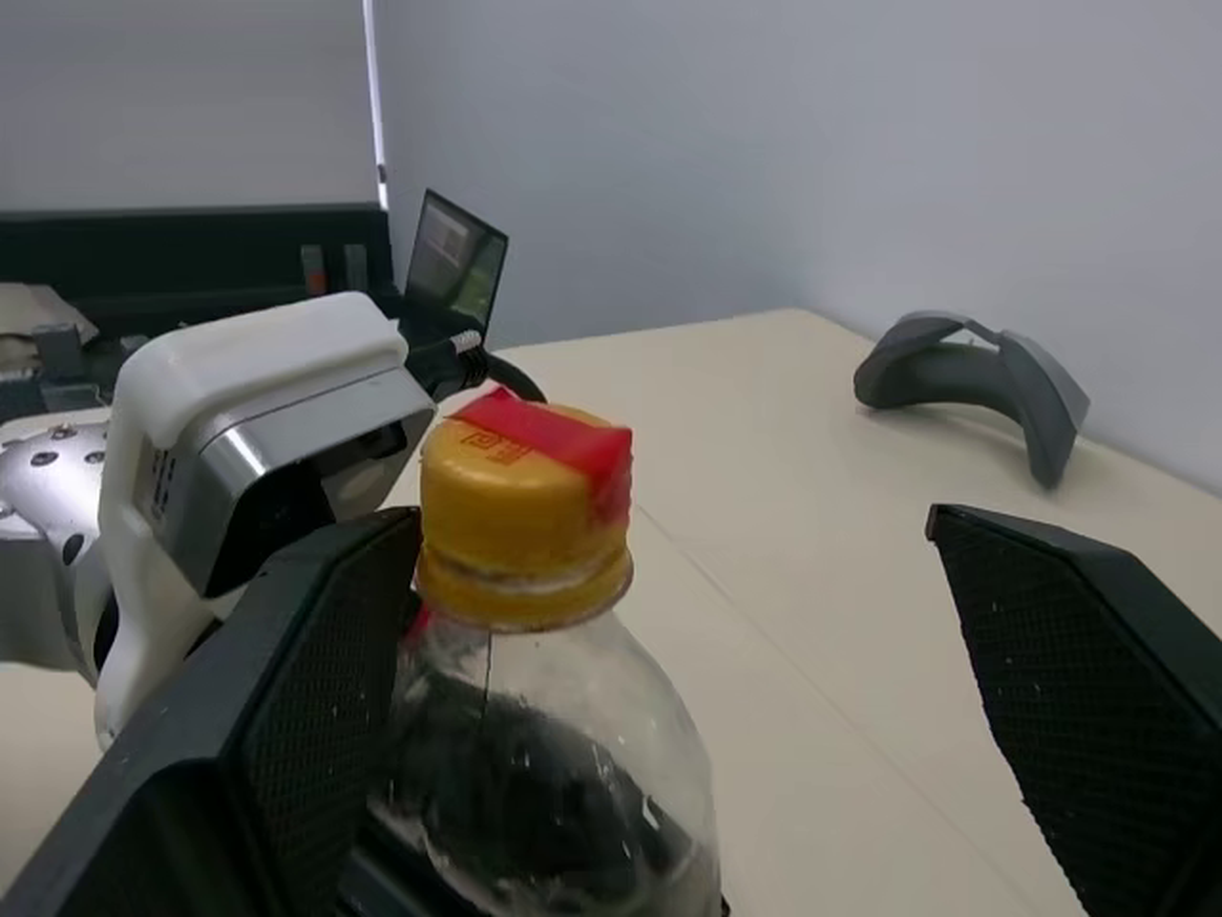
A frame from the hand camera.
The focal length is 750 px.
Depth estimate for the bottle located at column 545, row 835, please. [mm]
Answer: 111 millimeters
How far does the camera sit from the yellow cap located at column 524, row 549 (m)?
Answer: 0.091 meters
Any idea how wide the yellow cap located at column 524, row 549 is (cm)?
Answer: 2.6 centimeters
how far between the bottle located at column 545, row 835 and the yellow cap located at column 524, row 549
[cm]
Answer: 4.9 centimeters
